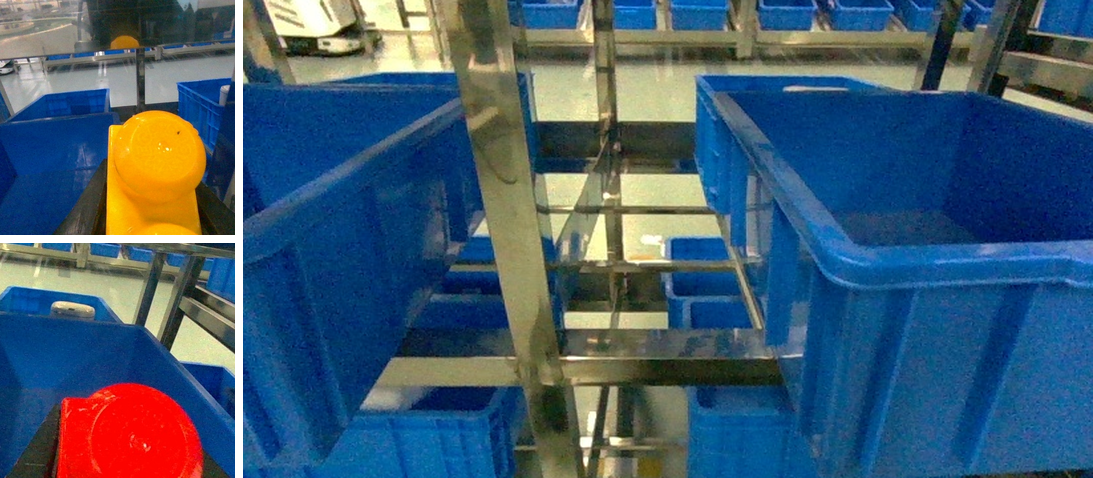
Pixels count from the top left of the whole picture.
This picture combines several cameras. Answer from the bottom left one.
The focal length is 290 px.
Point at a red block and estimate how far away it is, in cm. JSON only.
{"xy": [127, 450], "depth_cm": 6.3}
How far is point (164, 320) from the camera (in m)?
1.064
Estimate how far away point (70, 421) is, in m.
0.072
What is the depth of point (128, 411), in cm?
6.9
